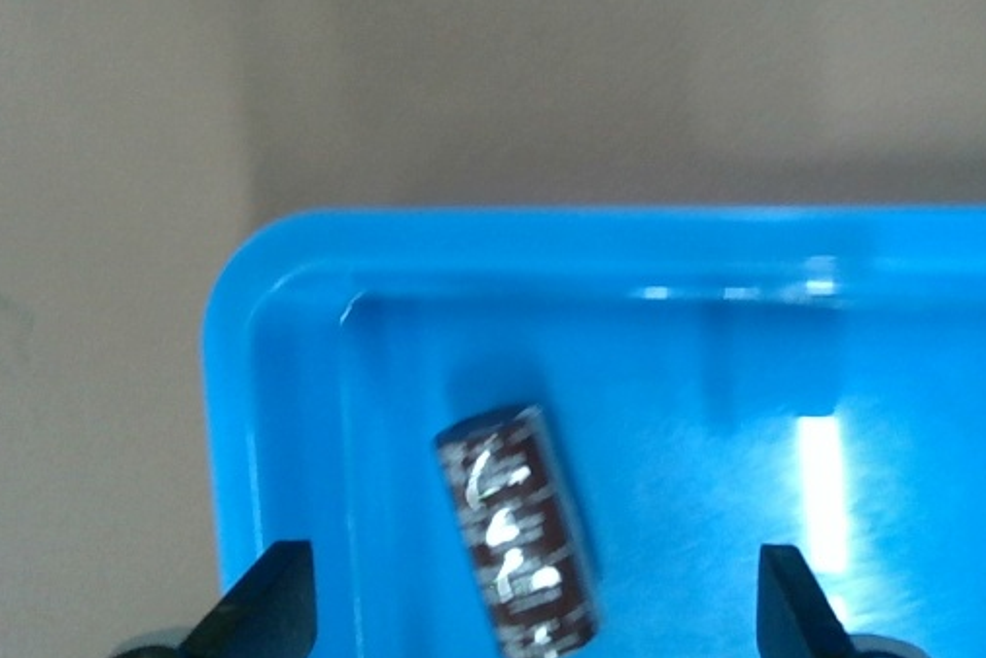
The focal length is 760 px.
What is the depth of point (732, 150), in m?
0.193
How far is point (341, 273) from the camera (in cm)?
18.3
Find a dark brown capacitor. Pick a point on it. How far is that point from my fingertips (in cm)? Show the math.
Where the fingertips would meet: at (536, 585), depth ≈ 16.4 cm
Dark brown capacitor: at (518, 530), depth ≈ 19.6 cm
Ahead = object depth - fingertip depth = 19.6 - 16.4 = 3.2 cm
Right of the fingertips ≈ -0.7 cm
Down from the fingertips ≈ -0.2 cm
Straight-line distance = sqrt(ahead^2 + right^2 + down^2) = sqrt(3.2^2 + (-0.7)^2 + (-0.2)^2) = 3.3 cm
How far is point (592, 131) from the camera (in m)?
0.198
